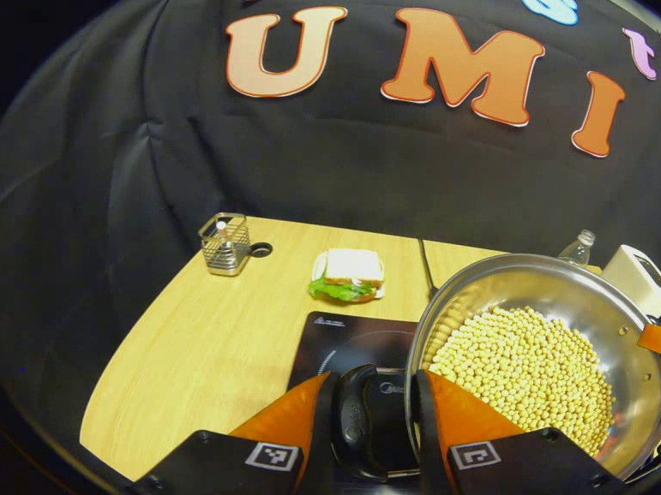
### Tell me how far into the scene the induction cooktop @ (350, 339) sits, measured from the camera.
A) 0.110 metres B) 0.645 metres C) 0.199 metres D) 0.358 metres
D

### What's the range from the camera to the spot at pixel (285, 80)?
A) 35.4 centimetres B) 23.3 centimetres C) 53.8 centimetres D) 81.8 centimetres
C

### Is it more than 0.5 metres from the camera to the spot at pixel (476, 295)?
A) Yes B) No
B

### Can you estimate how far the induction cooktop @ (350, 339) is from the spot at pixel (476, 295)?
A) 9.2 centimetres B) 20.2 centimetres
B

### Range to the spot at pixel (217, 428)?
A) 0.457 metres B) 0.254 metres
B

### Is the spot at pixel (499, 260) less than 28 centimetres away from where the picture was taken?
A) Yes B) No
A

